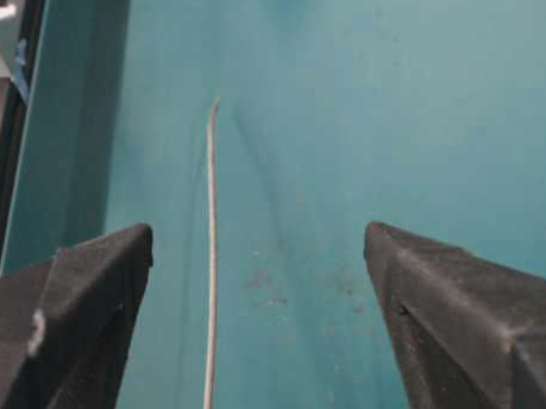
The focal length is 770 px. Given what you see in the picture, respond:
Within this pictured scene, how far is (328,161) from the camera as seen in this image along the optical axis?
0.279 m

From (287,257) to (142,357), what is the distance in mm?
58

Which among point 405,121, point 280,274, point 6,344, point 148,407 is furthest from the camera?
point 405,121

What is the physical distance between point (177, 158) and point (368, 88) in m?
0.077

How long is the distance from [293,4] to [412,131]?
0.074 m

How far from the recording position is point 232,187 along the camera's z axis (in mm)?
274

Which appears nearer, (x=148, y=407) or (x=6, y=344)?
(x=6, y=344)

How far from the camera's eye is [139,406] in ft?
0.784

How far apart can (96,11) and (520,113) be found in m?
0.169

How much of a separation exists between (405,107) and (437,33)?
0.123 feet

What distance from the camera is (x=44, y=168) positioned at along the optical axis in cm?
27.7

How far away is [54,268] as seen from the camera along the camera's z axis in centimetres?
10.8

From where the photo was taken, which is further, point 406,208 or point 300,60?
point 300,60

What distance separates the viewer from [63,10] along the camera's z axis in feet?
1.019

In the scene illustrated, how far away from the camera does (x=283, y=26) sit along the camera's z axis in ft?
1.006

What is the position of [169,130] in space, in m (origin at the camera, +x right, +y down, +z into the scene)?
(-0.038, -0.028, 0.285)

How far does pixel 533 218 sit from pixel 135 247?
179 mm

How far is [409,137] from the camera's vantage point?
0.284 metres

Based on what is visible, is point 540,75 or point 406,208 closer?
point 406,208

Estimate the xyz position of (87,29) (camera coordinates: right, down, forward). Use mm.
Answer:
(-74, -70, 306)

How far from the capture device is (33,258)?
0.261m

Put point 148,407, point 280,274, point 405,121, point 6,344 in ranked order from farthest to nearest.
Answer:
point 405,121 > point 280,274 > point 148,407 > point 6,344

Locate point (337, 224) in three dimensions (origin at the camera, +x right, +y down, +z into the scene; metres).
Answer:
(0.022, 0.007, 0.268)
